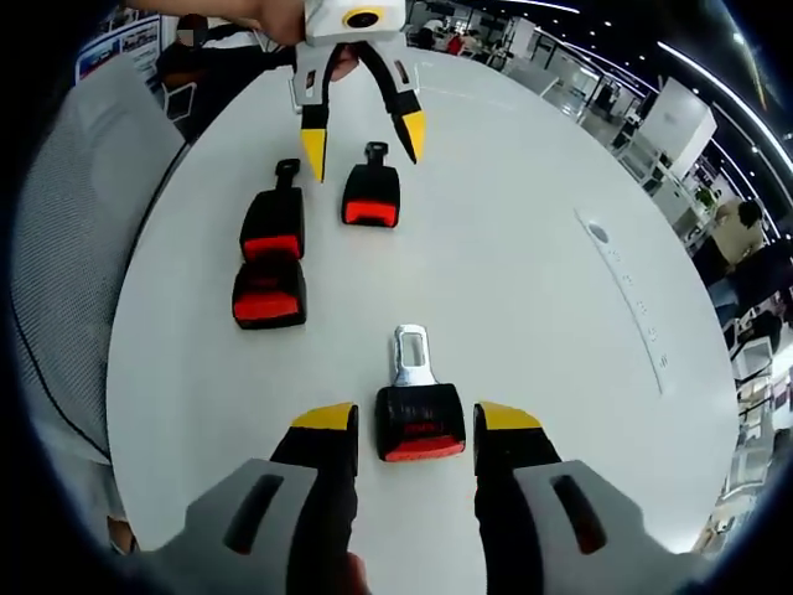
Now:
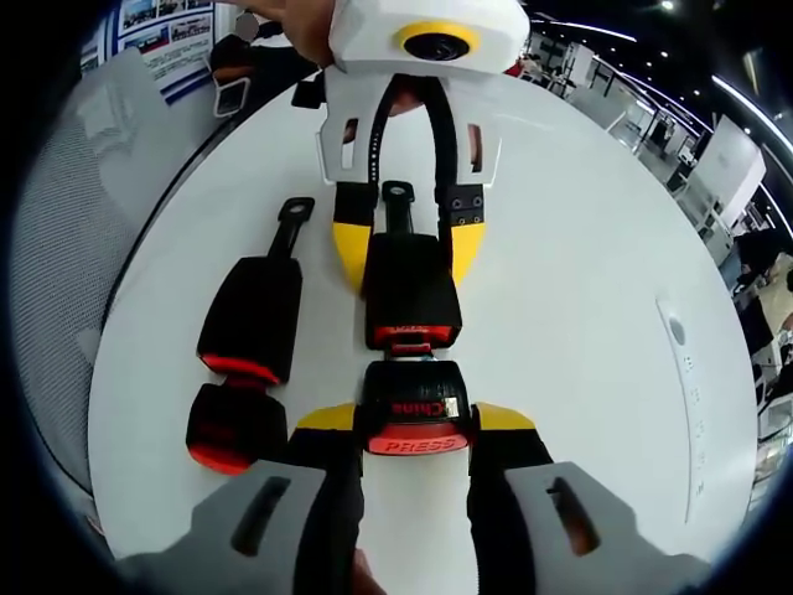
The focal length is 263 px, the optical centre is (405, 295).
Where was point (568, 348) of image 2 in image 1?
[493, 233]
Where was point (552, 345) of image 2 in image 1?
[479, 230]
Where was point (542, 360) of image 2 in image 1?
[473, 238]
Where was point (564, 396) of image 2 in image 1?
[495, 260]
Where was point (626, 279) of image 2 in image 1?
[544, 198]
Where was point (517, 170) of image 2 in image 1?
[448, 131]
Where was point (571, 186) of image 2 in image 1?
[496, 139]
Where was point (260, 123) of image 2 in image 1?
[234, 115]
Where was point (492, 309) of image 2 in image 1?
[432, 210]
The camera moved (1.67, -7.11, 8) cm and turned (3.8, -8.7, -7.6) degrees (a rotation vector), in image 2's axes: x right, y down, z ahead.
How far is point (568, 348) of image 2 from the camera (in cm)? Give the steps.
Same point in image 1: (493, 233)
Lens distortion: too large to triangulate
Depth ≈ 16.3 cm
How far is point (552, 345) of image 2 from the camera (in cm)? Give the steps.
Same point in image 1: (479, 230)
Lens distortion: too large to triangulate
Depth ≈ 16.3 cm
